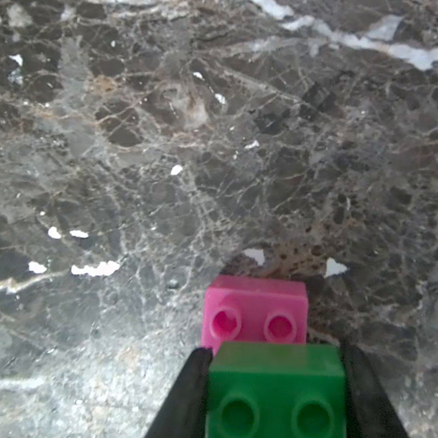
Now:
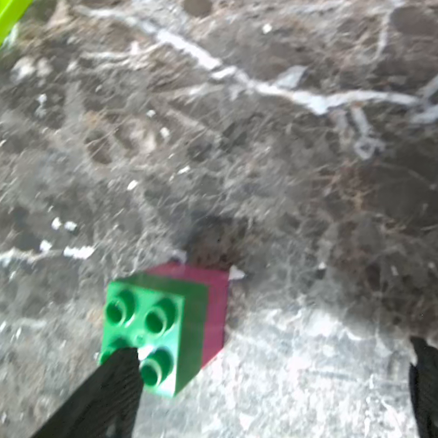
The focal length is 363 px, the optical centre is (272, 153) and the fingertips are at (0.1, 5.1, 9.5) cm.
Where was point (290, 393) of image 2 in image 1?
[418, 402]
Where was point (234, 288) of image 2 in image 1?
[335, 286]
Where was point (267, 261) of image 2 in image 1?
[375, 248]
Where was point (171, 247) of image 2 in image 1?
[241, 246]
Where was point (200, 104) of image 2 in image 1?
[268, 62]
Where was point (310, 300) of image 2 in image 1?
[432, 286]
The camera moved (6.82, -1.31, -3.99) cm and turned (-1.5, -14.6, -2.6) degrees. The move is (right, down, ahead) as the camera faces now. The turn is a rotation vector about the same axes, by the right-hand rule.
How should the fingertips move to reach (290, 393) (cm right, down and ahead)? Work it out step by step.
Same point in image 1: (418, 402)
Lens distortion: small
With the camera's turn undone = (418, 402) rotated by (1.5, 14.6, 2.6) degrees = (523, 433)
Disparity in x = 523 - 290 = 233 px
Pixels from centre = 523 - 272 = 251 px
Depth = (focal length * move right - pixels from centre * move ahead) / disparity = (363 * 6.82 - 251 * (-3.99)) / 233 = (2475.66 - (-1001.49)) / 233 = 3477.15 / 233 = 14.9 cm
Right of the camera ~ 0.7 cm
Down from the camera ~ 9.2 cm
From the fingertips = (right, down, depth) - fingertips = (0.7, 9.2, 14.9) - (0.1, 5.1, 9.5) = (0.6, 4.1, 5.4) cm
Between the fingers? no
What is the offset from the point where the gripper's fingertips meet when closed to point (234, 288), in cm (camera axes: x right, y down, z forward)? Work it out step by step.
Same point in image 1: (335, 286)
Lens distortion: small
With the camera's turn undone = (335, 286) rotated by (1.5, 14.6, 2.6) degrees = (429, 290)
Disparity in x = 429 - 234 = 195 px
Pixels from centre = 429 - 272 = 157 px
Depth = (focal length * move right - pixels from centre * move ahead) / disparity = (363 * 6.82 - 157 * (-3.99)) / 195 = (2475.66 - (-626.43)) / 195 = 3102.09 / 195 = 15.9 cm
Right of the camera ~ -1.6 cm
Down from the camera ~ 5.5 cm
From the fingertips = (right, down, depth) - fingertips = (-1.6, 5.5, 15.9) - (0.1, 5.1, 9.5) = (-1.7, 0.4, 6.4) cm
Between the fingers? no
